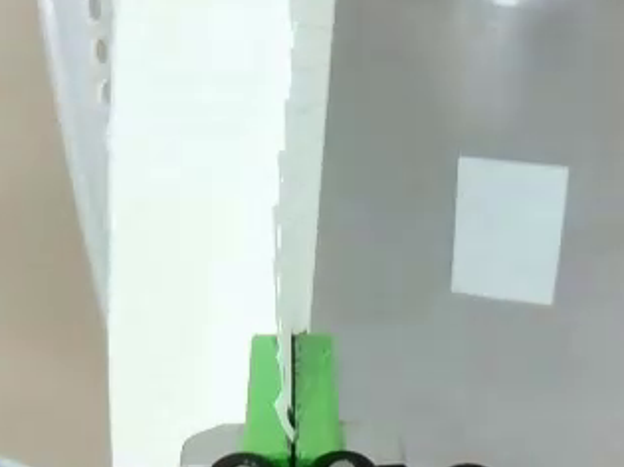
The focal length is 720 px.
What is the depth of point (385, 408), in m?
0.275
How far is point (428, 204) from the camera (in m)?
0.236
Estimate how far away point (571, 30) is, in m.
0.200
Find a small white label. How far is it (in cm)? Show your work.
Location: (510, 226)
Edge pixels: (454, 226), (562, 236)
Size in the image = sqrt((562 - 454)**2 + (236 - 226)**2) = 108 px
Actual size ~ 3.6 cm
Depth = focal length * actual size / size in the image = 720 * 3.6 / 108 = 24.0 cm
